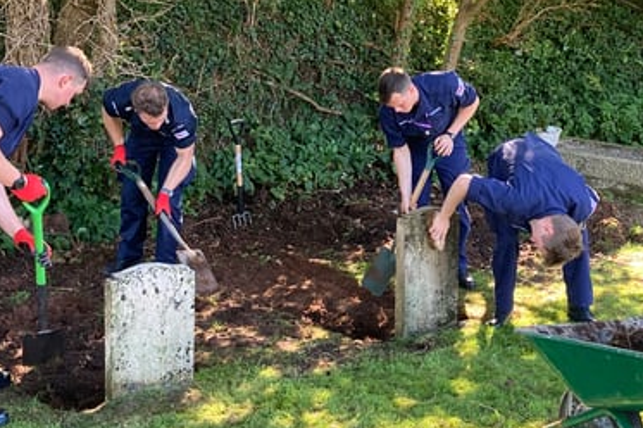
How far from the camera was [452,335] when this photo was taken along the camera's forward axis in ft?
17.3

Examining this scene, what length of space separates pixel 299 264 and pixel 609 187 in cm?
410

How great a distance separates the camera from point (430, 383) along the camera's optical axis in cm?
458

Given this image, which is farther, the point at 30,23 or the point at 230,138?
the point at 230,138

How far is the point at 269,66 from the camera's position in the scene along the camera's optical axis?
8246mm

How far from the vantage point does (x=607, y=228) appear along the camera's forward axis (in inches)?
294

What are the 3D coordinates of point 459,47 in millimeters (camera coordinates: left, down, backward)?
(-1667, -2004, -9536)

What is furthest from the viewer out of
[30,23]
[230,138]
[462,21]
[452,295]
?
[462,21]

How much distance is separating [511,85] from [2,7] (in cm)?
614

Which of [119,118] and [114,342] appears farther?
[119,118]

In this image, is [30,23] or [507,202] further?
[30,23]

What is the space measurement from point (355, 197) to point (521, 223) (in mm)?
3880

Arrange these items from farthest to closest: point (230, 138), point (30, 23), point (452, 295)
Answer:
point (230, 138) > point (30, 23) > point (452, 295)

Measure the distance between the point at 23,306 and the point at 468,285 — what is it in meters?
3.21

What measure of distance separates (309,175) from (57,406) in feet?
13.5

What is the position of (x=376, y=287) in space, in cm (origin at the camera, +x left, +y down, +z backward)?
(-41, 53, -583)

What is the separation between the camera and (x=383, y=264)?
226 inches

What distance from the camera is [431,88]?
20.0ft

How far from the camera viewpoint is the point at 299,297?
6.12 m

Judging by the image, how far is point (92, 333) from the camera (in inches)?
212

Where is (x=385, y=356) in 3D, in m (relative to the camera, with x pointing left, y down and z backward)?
(-0.41, 0.89, -5.02)

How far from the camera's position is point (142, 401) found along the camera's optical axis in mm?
4475

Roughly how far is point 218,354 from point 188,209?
2.68 metres
